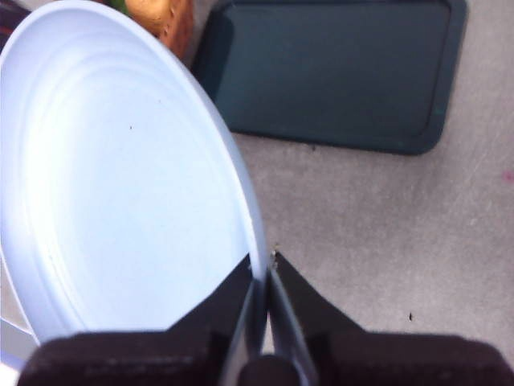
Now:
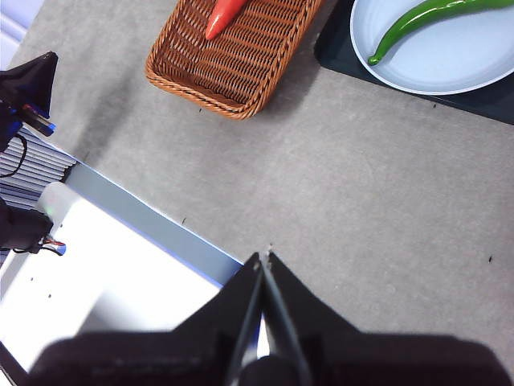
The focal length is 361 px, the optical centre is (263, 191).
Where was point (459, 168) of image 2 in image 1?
[353, 213]
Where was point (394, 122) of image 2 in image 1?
[276, 174]
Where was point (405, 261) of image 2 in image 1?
hidden
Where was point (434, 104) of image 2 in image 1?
[313, 147]
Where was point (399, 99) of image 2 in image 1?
[276, 147]
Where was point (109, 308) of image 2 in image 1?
out of view
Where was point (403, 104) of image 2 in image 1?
[281, 152]
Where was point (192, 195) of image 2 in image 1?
hidden
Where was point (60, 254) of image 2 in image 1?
out of view
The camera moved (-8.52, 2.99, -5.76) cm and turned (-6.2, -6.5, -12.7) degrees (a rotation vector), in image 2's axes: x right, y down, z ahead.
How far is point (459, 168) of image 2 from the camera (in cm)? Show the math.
Match in image 1: (353, 213)
Lens distortion: small
Without the rotation = (353, 213) rotated by (6.2, 6.5, 12.7) degrees = (394, 199)
Shift in x = 394 − 459 = -65 px
Pixels from centre = 394 − 263 = 131 px
Depth = (focal length × move right − pixels from centre × move ahead) ÷ shift = (361 × (-8.52) − 131 × (-5.76)) ÷ (-65) = (-3075.72 − (-754.56)) ÷ (-65) = -2321.16 ÷ (-65) = 35.7 cm
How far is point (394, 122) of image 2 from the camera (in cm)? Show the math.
Match in image 1: (276, 174)
Lens distortion: small
Without the rotation = (276, 174) rotated by (6.2, 6.5, 12.7) degrees = (325, 142)
Shift in x = 325 − 394 = -69 px
Pixels from centre = 325 − 263 = 62 px
Depth = (focal length × move right − pixels from centre × move ahead) ÷ shift = (361 × (-8.52) − 62 × (-5.76)) ÷ (-69) = (-3075.72 − (-357.12)) ÷ (-69) = -2718.6 ÷ (-69) = 39.4 cm
